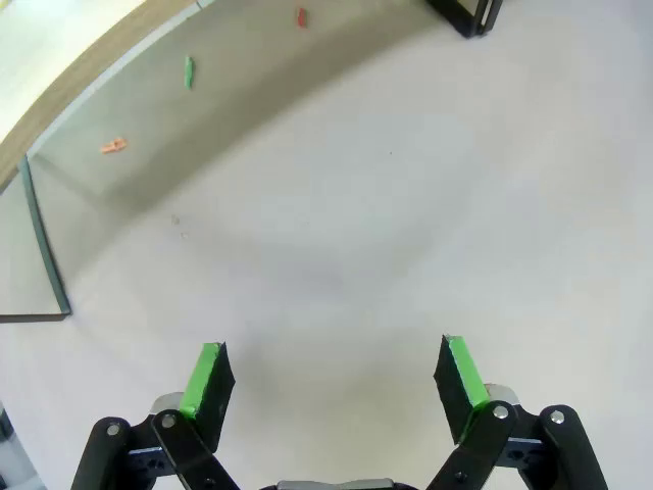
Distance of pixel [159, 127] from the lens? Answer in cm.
26.7 centimeters
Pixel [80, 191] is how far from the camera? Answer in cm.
27.4 centimeters
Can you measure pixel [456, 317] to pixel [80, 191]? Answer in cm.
32.0 centimeters
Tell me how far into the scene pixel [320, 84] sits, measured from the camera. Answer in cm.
25.1 centimeters
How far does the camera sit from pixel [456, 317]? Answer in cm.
22.6 centimeters
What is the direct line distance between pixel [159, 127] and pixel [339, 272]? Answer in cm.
18.4 centimeters
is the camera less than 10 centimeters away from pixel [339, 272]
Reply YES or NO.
NO
